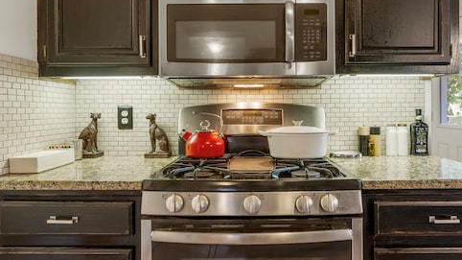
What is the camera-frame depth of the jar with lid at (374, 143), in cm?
192.7
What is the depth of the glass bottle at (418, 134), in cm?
194.1
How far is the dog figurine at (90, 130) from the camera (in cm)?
191.0
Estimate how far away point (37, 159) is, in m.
1.464
